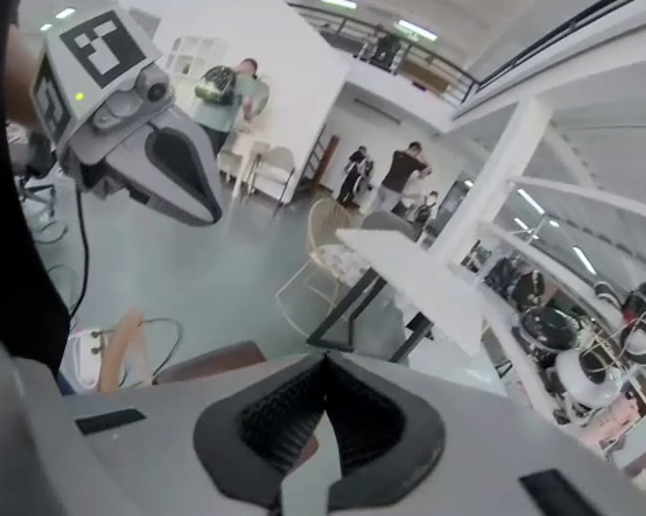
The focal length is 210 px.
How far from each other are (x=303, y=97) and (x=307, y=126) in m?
0.381

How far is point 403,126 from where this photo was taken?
3759mm

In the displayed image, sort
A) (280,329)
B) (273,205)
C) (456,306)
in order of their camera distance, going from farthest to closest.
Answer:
(273,205), (280,329), (456,306)

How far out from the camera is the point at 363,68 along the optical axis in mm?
2829

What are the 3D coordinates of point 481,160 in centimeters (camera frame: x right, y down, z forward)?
(318.9, -194.6, 327.0)

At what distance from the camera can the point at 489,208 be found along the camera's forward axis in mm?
1370

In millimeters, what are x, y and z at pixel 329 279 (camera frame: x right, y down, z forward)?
(63, 197, 1895)

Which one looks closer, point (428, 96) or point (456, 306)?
point (456, 306)

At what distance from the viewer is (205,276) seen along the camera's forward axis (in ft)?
4.209

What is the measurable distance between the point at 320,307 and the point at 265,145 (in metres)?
2.158

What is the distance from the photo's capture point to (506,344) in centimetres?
75.1

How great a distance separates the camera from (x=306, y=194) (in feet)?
12.865

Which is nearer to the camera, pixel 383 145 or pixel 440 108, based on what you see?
pixel 440 108

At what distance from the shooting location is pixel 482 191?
1.357m

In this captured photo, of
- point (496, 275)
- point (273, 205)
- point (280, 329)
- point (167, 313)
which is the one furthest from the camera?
point (273, 205)

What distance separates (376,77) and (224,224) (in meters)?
3.585

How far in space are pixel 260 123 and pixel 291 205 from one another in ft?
4.109

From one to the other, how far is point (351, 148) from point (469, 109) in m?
2.469

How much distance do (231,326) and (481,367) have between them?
5.822 ft

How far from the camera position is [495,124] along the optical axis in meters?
1.822

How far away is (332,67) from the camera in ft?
6.477

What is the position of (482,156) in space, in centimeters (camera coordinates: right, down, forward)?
(303.2, -191.2, 305.2)

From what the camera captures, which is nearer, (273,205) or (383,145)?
(273,205)
